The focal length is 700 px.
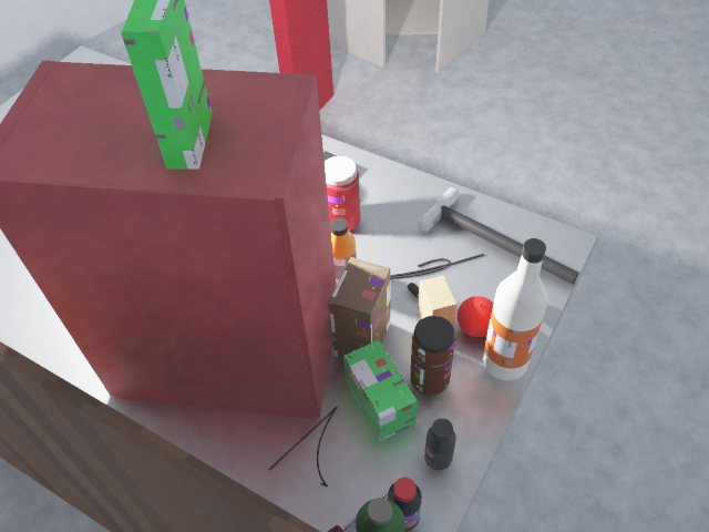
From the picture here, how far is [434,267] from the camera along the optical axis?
1.303 metres

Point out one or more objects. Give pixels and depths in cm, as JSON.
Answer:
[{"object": "bottle", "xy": [407, 500], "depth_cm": 93.8}, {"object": "box", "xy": [380, 389], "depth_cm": 106.7}, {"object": "jar", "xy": [432, 355], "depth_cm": 104.5}]

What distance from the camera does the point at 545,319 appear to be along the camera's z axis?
48.35 inches

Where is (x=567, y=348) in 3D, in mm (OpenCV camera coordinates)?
(628, 243, 2054)

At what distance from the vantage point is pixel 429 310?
45.89 inches

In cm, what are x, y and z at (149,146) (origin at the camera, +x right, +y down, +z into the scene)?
(-23.1, -13.4, 78.6)

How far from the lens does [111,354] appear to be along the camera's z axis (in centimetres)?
104.2

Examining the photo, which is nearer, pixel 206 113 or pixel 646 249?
pixel 206 113

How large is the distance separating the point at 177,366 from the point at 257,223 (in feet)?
1.252

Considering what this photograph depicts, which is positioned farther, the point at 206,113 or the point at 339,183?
the point at 339,183

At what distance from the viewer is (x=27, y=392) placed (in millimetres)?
917

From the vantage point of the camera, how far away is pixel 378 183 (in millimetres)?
1451

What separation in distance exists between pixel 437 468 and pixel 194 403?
1.325ft

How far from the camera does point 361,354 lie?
1.107 m

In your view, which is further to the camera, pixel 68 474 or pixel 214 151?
pixel 68 474

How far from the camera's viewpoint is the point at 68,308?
955mm

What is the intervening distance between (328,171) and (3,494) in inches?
51.28

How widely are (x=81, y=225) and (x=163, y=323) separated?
7.90 inches
